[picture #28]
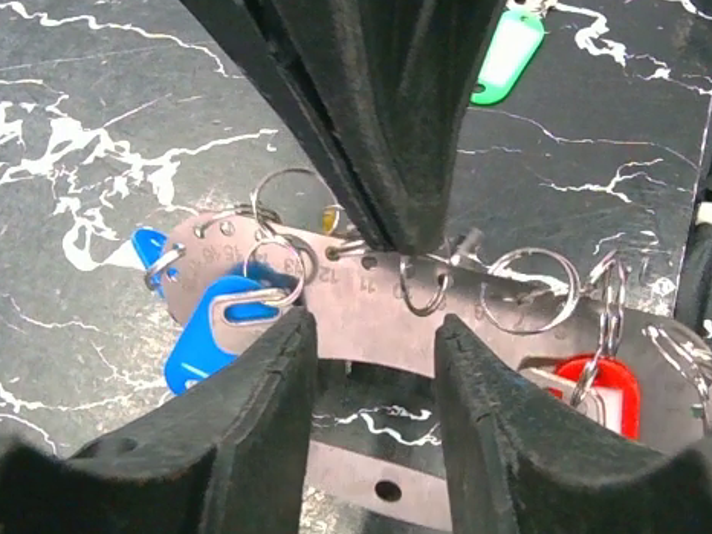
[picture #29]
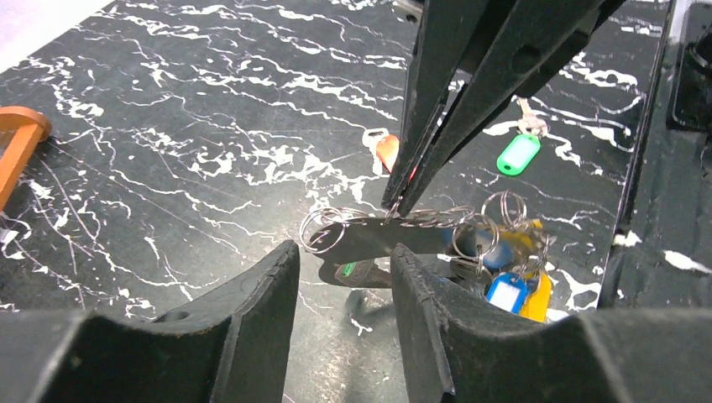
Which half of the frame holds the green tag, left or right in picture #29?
right
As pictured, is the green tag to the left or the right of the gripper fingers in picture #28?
right
